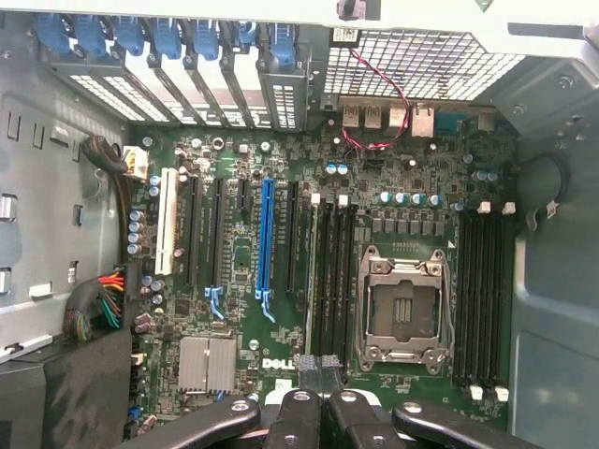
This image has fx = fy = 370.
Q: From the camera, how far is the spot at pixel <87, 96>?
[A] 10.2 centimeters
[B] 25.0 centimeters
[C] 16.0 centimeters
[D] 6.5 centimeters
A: B
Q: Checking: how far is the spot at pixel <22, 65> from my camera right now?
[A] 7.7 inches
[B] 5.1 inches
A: A
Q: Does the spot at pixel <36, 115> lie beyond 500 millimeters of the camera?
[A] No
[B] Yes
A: A
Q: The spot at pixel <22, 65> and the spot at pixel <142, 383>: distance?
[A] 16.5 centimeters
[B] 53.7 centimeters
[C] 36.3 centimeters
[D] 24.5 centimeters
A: D
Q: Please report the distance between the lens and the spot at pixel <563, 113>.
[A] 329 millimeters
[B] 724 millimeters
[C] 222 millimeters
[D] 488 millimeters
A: C
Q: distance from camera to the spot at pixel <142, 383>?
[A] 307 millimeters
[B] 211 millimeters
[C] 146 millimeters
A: A
